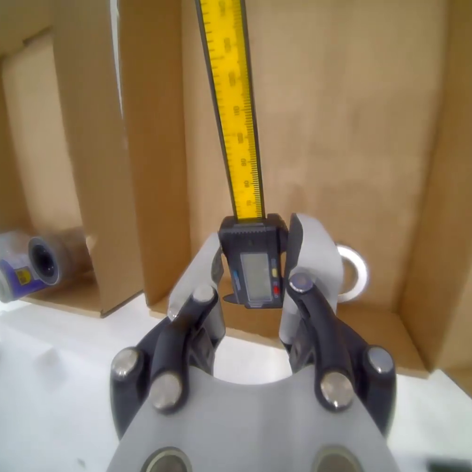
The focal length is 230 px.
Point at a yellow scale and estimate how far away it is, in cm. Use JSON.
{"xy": [222, 19], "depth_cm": 7.0}
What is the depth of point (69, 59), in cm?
16.9
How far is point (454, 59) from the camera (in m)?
0.125
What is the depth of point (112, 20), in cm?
19.9
